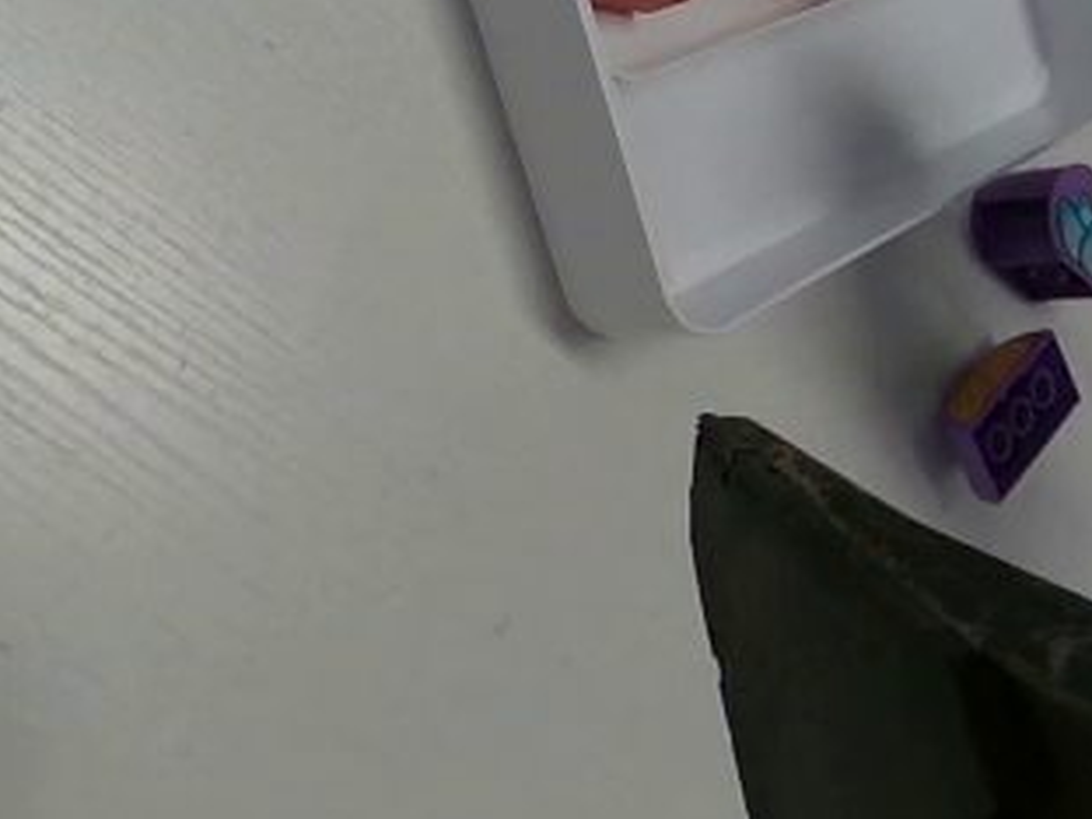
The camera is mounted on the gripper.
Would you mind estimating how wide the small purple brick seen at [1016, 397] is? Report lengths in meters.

About 0.040 m

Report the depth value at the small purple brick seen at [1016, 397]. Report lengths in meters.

About 0.483 m

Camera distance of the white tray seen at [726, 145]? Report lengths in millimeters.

About 439 mm

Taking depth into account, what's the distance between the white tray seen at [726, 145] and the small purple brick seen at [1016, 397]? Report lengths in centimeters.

About 14.9 cm

